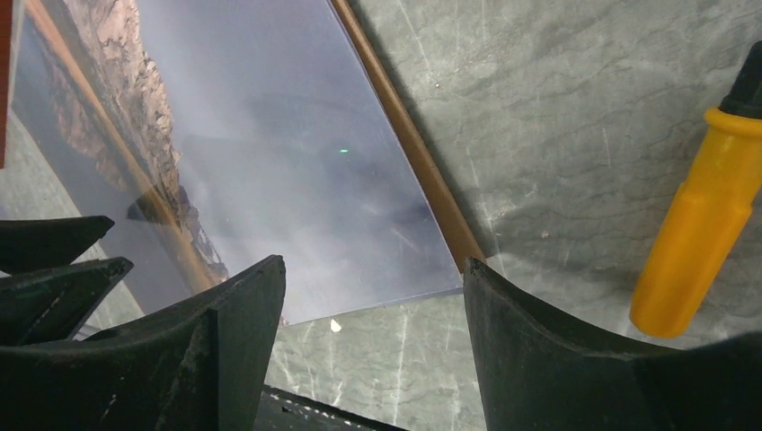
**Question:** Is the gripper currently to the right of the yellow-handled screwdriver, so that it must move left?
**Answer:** no

